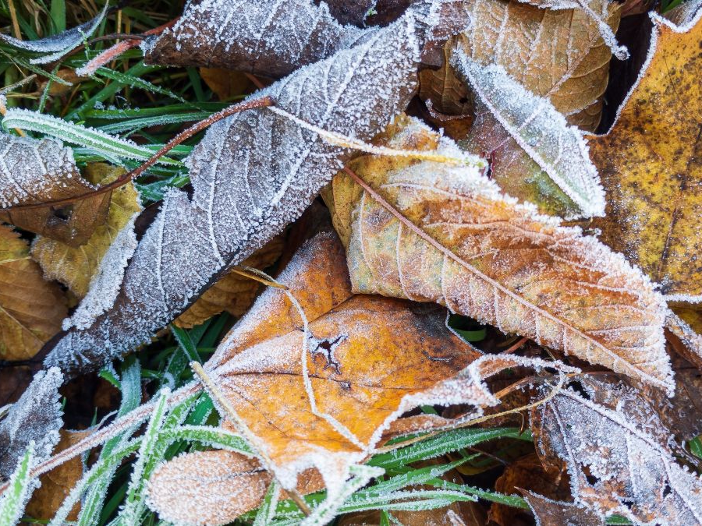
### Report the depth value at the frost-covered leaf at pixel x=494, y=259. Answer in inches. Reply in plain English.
Along the camera's viewing axis, the frost-covered leaf at pixel x=494, y=259 is 7.7 in out.

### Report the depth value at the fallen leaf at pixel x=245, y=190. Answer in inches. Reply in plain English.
Along the camera's viewing axis, the fallen leaf at pixel x=245, y=190 is 8.0 in out.

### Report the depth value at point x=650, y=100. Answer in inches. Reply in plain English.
Along the camera's viewing axis, point x=650, y=100 is 7.9 in out.

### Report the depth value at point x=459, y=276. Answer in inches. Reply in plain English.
Along the camera's viewing axis, point x=459, y=276 is 7.8 in out.

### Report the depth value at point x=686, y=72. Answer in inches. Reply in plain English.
Along the camera's viewing axis, point x=686, y=72 is 7.8 in out.

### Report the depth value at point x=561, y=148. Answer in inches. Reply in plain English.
Along the camera's viewing axis, point x=561, y=148 is 7.8 in out.

